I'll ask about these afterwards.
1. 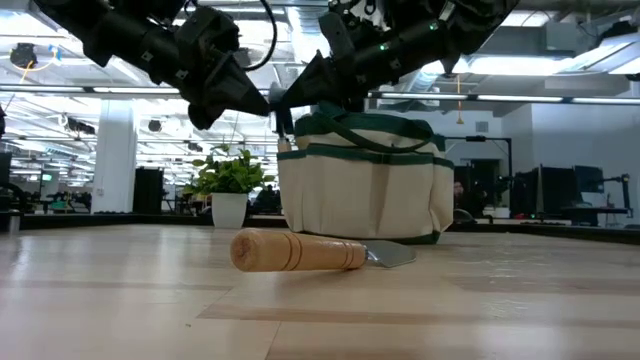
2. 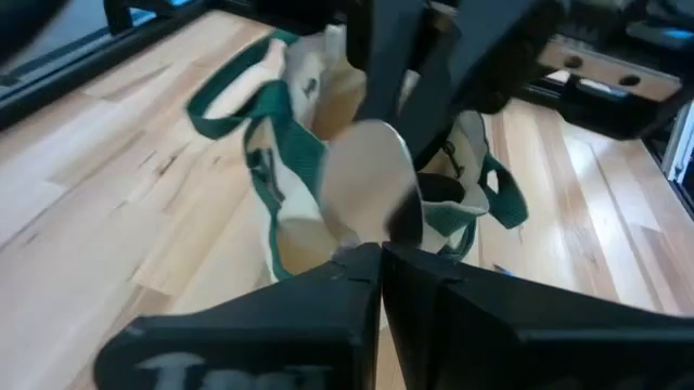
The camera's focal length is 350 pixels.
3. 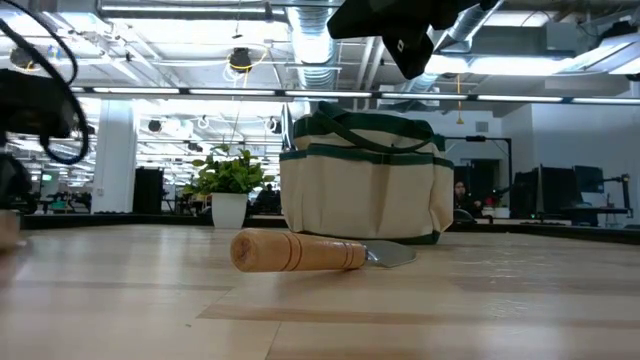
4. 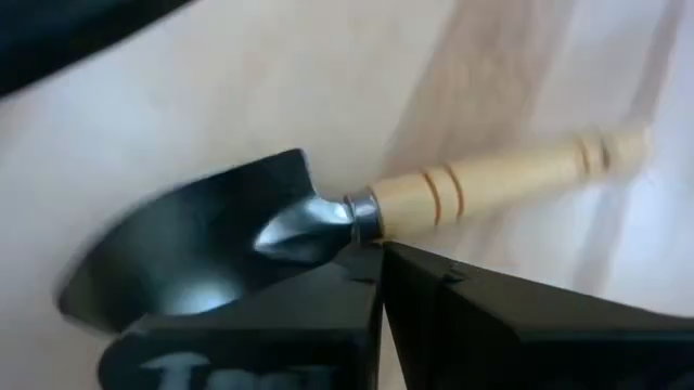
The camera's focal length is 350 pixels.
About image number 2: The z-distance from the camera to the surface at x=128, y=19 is 48.8 cm.
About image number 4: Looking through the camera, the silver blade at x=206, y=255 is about 8.5 cm away.
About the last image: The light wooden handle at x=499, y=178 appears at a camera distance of 11.7 cm.
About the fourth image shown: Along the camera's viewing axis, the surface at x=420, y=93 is 11.7 cm out.
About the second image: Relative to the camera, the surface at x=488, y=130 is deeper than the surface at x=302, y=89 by 23.3 cm.
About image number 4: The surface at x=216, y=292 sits 8.6 cm from the camera.
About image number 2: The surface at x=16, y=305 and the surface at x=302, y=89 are 22.9 cm apart.
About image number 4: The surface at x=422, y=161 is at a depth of 11.7 cm.
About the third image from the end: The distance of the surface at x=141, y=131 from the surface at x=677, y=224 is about 60.7 cm.
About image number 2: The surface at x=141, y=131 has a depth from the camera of 34.7 cm.
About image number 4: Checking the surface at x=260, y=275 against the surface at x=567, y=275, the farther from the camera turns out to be the surface at x=567, y=275.
